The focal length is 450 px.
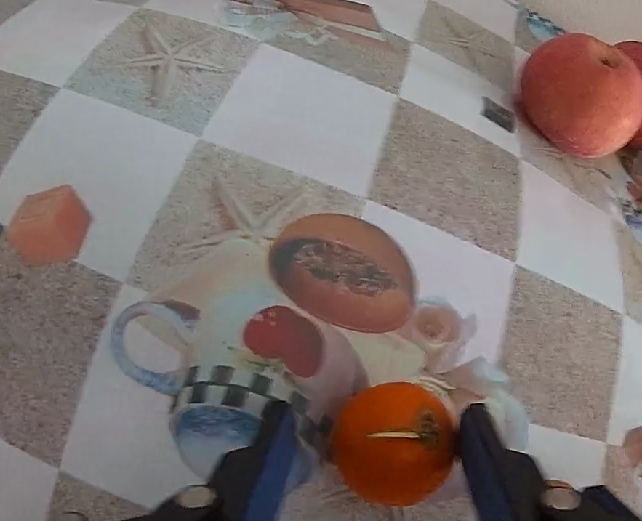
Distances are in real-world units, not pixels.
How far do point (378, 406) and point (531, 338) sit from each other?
8.3cm

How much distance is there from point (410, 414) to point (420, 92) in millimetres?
153

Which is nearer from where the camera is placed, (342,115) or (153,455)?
(153,455)

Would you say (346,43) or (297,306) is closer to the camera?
(297,306)

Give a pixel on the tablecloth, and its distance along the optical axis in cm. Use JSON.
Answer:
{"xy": [291, 89], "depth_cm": 17.8}

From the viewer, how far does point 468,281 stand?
0.162 meters

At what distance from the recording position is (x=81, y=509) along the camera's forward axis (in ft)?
0.331

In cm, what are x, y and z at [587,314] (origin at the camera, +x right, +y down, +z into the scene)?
(11.6, 2.3, 17.0)

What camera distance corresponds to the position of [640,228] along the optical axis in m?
0.212

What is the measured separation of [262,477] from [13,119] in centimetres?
15.9

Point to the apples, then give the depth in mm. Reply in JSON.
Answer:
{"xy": [582, 95], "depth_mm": 182}

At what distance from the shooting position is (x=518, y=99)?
229mm

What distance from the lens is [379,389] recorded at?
119 mm

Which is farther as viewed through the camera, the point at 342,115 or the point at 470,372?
the point at 342,115

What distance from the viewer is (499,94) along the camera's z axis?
22.4 centimetres

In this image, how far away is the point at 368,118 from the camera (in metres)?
0.181

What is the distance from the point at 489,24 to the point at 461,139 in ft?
0.446

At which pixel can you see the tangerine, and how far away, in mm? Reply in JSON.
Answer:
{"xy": [393, 443], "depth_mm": 104}

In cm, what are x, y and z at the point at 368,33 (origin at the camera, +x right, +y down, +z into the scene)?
(2.2, -12.0, 21.3)

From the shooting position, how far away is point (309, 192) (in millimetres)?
160
